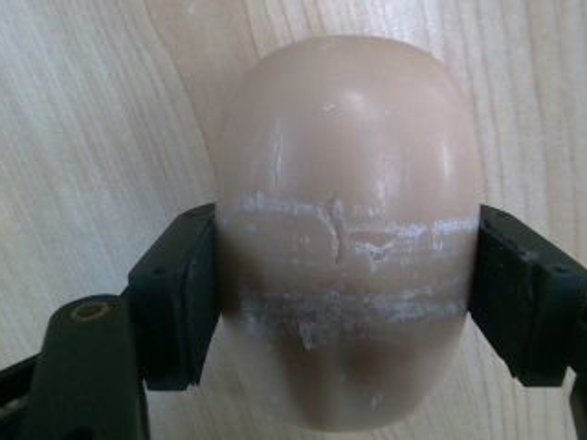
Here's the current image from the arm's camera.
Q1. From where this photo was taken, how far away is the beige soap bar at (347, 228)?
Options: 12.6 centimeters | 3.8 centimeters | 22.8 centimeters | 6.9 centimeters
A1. 6.9 centimeters

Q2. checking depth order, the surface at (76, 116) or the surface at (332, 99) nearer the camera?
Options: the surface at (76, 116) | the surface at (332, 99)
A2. the surface at (332, 99)

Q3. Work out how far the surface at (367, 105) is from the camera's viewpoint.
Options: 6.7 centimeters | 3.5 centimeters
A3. 6.7 centimeters

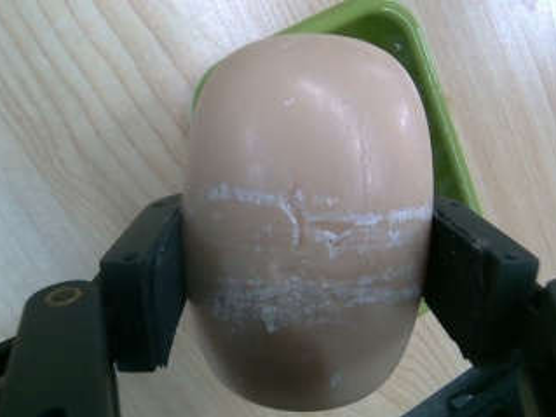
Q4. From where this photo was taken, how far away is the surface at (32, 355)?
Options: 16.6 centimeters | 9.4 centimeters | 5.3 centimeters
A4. 5.3 centimeters

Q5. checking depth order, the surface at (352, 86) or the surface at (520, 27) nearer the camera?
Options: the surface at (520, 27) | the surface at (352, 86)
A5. the surface at (352, 86)

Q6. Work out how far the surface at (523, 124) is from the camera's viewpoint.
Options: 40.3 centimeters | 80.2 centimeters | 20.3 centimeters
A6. 20.3 centimeters

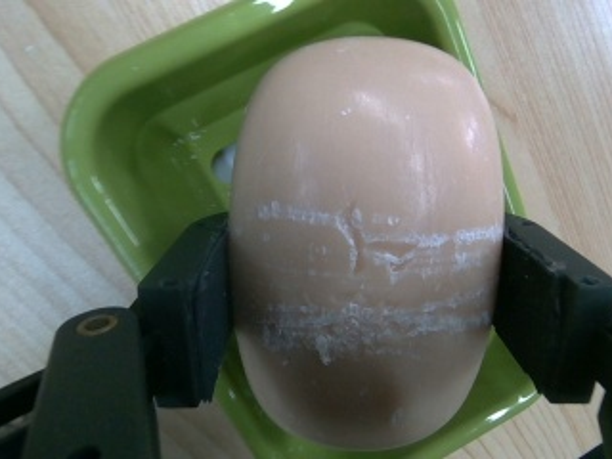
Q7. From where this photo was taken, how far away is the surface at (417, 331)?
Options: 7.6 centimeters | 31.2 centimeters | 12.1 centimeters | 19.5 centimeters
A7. 7.6 centimeters

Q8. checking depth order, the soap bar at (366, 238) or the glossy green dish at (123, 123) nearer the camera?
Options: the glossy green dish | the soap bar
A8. the soap bar

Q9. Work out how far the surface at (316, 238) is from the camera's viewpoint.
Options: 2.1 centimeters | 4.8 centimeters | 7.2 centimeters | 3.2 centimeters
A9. 7.2 centimeters

